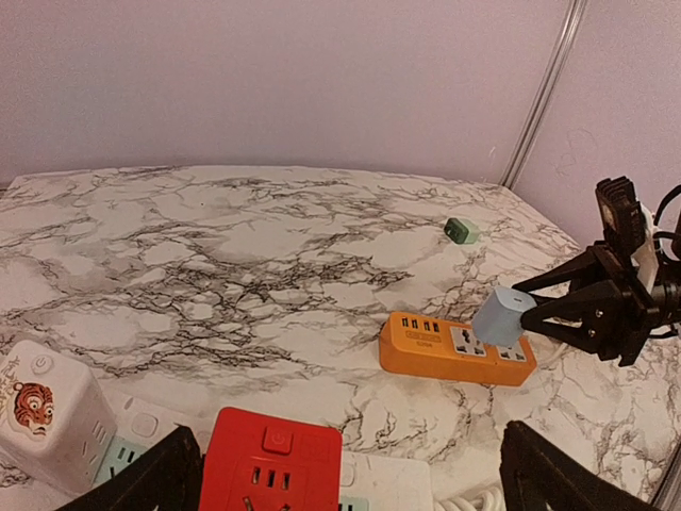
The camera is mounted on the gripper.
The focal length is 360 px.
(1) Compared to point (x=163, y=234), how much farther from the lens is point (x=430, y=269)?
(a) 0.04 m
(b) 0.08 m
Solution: (b) 0.08 m
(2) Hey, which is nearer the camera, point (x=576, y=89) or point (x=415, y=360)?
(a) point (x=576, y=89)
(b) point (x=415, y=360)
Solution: (b) point (x=415, y=360)
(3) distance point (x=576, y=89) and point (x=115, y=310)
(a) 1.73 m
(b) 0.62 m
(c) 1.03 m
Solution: (c) 1.03 m
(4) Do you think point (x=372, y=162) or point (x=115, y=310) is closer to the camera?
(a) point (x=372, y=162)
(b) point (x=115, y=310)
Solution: (b) point (x=115, y=310)
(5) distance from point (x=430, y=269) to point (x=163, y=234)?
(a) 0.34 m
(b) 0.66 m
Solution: (a) 0.34 m
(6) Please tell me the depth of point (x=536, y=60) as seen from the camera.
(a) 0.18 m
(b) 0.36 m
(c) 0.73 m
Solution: (c) 0.73 m
